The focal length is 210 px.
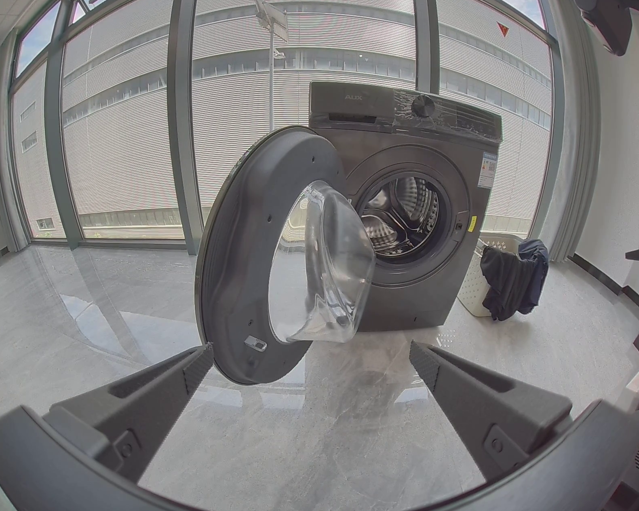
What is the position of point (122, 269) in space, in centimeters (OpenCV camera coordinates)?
(-131.8, 11.5, 107.1)

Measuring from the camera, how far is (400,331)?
832 millimetres

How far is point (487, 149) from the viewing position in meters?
0.487

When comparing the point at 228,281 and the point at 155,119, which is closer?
the point at 228,281

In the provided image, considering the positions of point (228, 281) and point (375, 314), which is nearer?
point (228, 281)

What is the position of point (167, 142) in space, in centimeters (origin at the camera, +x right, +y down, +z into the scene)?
(-99.5, -73.4, 105.8)

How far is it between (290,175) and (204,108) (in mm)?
1316

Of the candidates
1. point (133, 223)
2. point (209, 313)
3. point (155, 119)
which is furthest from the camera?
point (133, 223)

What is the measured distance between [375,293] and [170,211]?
1.495 metres

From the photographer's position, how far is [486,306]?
2.625 feet

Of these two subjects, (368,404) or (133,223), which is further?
(133,223)

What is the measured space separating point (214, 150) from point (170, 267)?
2.664ft

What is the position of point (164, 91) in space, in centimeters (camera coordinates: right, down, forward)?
(-97.6, -103.2, 88.5)

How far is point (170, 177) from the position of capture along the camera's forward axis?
1.182 meters

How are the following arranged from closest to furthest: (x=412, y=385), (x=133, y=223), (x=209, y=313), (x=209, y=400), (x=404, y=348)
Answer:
(x=209, y=313), (x=209, y=400), (x=412, y=385), (x=404, y=348), (x=133, y=223)

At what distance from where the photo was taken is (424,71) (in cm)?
88.0

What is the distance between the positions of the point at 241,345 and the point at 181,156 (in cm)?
128.3

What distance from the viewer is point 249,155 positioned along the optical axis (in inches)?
7.90

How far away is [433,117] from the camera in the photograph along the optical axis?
448mm

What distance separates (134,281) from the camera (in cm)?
98.4

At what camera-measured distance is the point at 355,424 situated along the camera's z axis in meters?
0.512

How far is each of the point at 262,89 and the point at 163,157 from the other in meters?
0.799

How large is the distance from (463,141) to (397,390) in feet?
2.576
